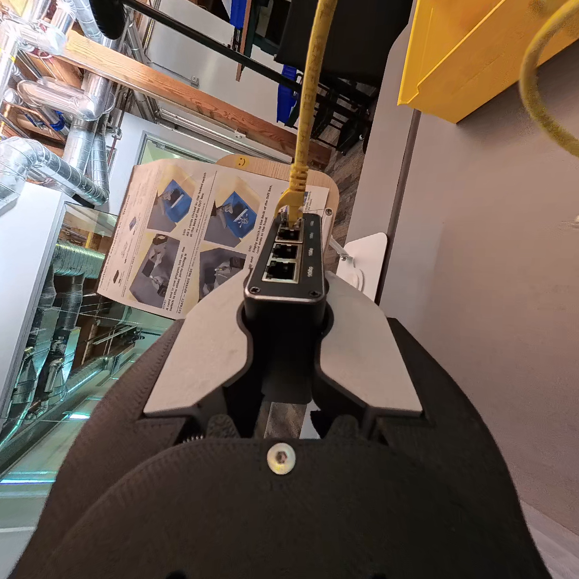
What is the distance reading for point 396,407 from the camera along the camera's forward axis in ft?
0.207

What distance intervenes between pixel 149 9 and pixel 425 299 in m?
2.162

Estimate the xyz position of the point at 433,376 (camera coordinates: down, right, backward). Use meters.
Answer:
(0.025, 0.042, -0.071)

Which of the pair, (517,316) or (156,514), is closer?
(156,514)

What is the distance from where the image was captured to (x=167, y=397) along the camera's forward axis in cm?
6.5

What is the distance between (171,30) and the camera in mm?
4233

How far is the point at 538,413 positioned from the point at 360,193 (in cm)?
53.2

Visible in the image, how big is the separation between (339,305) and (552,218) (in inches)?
11.31

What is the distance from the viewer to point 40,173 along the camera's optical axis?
239.7 centimetres

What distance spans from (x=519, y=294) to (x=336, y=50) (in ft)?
3.100

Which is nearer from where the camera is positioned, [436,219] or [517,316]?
[517,316]

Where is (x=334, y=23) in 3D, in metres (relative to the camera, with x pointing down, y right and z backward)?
(-0.870, 0.149, -0.796)

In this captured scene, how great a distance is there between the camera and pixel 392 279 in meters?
0.427

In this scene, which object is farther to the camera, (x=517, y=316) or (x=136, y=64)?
(x=136, y=64)

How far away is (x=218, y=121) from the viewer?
8.698ft

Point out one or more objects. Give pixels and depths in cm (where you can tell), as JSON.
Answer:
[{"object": "yellow ethernet cord", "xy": [305, 103]}, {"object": "black switch", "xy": [286, 266], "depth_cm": 9.6}, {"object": "yellow bin", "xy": [463, 53], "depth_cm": 27.9}, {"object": "wooden board", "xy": [256, 163], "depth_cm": 43.6}]

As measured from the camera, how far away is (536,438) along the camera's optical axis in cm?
21.1

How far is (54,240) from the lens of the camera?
86.99 inches
